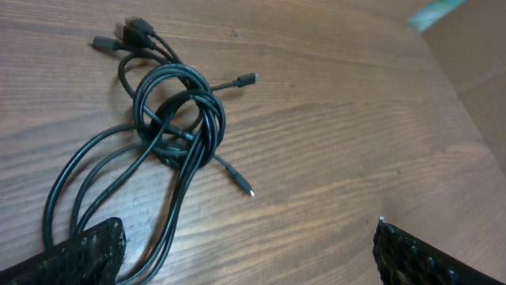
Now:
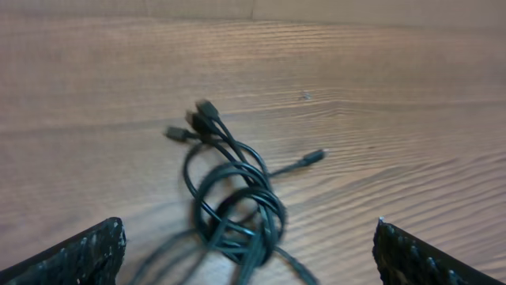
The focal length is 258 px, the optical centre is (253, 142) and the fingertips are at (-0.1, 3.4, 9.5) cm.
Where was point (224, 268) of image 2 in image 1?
[162, 174]
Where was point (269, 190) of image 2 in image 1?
[211, 94]
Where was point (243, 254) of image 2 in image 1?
[182, 157]
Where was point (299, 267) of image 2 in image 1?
[234, 172]
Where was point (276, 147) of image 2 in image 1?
[209, 74]
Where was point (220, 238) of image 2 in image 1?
[159, 139]
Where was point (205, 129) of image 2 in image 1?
[139, 43]
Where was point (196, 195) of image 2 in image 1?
[134, 95]
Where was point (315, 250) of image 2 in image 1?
[247, 162]
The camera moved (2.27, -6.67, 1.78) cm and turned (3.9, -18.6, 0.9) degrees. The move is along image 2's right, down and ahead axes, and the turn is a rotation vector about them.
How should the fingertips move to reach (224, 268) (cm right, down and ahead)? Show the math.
Match in image 1: (162, 174)
Lens distortion: small
Corrected for the turn = (162, 174) rotated by (-3.9, 18.6, -0.9) degrees = (249, 191)
Shift in y = 191 - 268 = -77 px
Pixels from centre = 191 - 142 = 49 px
Depth = (focal length × move down - pixels from centre × move ahead) / shift = (258 × (-6.67) - 49 × 1.78) / (-77) = (-1720.86 - 87.22) / (-77) = -1808.08 / (-77) = 23.5 cm
Right of the camera = (x - centre x) × depth / focal length = (224 - 253) × 23.5 / 258 = -2.6 cm
Down from the camera = (y - centre y) × depth / focal length = (268 - 142) × 23.5 / 258 = 11.5 cm
Offset = (right, down, depth) - fingertips = (-2.6, 11.5, 23.5) - (-0.1, 3.4, 9.5) = (-2.5, 8.1, 14.0) cm
Is that point where the fingertips would close? no
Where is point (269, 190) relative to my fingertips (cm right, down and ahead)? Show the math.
Match in image 1: (211, 94)
Lens distortion: small
Corrected for the turn = (211, 94) rotated by (-3.9, 18.6, -0.9) degrees = (295, 112)
Shift in y = 112 - 190 = -78 px
Pixels from centre = 112 - 142 = -30 px
Depth = (focal length × move down - pixels from centre × move ahead) / shift = (258 × (-6.67) - (-30) × 1.78) / (-78) = (-1720.86 - (-53.4)) / (-78) = -1667.46 / (-78) = 21.4 cm
Right of the camera = (x - centre x) × depth / focal length = (269 - 253) × 21.4 / 258 = 1.3 cm
Down from the camera = (y - centre y) × depth / focal length = (190 - 142) × 21.4 / 258 = 4.0 cm
Offset = (right, down, depth) - fingertips = (1.3, 4.0, 21.4) - (-0.1, 3.4, 9.5) = (1.4, 0.6, 11.9) cm
Is that point where the fingertips would close? no
